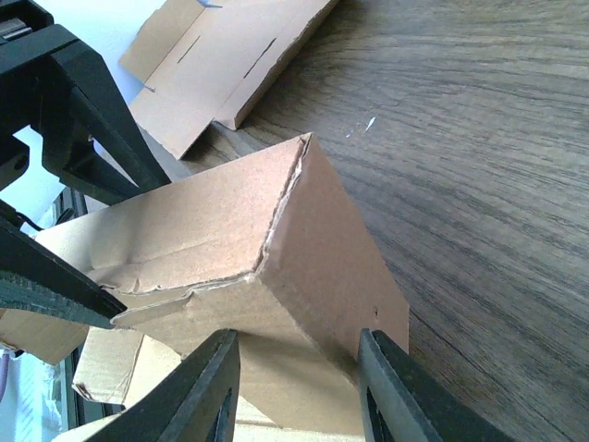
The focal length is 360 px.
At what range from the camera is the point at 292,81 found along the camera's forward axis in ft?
1.116

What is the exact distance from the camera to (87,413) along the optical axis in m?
0.279

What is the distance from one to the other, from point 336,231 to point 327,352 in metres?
0.035

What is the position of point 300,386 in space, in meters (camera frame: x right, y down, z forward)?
(0.002, 0.052, 0.113)

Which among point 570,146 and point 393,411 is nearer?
point 393,411

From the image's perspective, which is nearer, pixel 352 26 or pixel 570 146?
pixel 570 146

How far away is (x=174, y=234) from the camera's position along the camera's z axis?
11.5 centimetres

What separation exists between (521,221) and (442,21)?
17.1 centimetres

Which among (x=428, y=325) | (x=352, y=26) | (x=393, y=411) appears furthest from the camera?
(x=352, y=26)

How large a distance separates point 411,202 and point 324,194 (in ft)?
0.342

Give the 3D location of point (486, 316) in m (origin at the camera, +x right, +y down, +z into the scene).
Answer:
(0.079, 0.040, 0.148)

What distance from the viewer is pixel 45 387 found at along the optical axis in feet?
1.101

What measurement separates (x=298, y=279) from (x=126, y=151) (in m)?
0.096

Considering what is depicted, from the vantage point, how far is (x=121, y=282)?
0.378 ft

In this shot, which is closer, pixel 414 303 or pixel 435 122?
pixel 414 303

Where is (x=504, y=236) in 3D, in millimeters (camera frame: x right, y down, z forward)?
(93, 7, 159)

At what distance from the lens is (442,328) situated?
15.6 centimetres

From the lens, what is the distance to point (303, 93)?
12.54 inches

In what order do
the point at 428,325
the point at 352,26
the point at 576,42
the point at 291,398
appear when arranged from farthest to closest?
the point at 352,26 → the point at 576,42 → the point at 428,325 → the point at 291,398

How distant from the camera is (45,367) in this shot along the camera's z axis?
0.355 metres

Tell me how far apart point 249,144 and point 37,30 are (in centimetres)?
20.3

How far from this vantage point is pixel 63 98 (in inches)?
5.26

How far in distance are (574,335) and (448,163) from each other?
0.099 m
